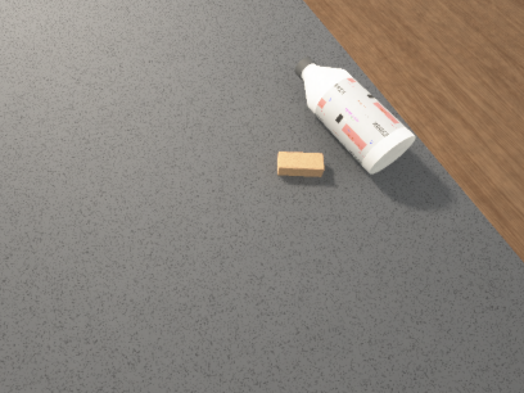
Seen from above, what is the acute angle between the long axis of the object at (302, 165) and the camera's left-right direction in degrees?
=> About 1°.
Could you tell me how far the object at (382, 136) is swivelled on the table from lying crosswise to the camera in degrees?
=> About 57°.
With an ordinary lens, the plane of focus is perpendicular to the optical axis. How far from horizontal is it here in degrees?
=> About 27°.
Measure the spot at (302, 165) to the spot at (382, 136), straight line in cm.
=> About 9.8 centimeters.
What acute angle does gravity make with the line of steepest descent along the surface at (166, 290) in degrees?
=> About 90°.
